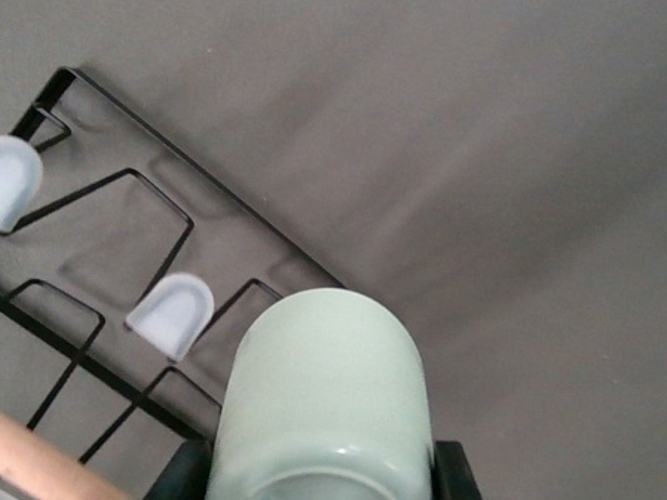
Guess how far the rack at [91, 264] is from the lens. Roughly 31.9 cm from the viewpoint.
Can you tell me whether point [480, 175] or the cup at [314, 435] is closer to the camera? The cup at [314, 435] sits closer.
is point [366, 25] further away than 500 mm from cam No.
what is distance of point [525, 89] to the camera It's 31.6 cm away.
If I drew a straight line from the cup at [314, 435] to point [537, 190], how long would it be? About 25.2 cm apart.
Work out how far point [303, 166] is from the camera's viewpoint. 31.6 cm.
